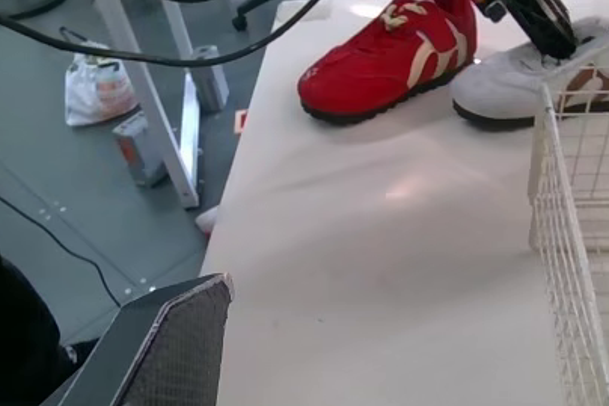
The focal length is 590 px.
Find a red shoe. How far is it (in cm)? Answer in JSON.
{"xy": [413, 47], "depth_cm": 45.2}
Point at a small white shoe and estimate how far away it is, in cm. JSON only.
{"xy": [498, 91], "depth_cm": 41.8}
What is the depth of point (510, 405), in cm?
28.2
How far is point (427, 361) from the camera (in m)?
0.303
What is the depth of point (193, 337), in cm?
8.4
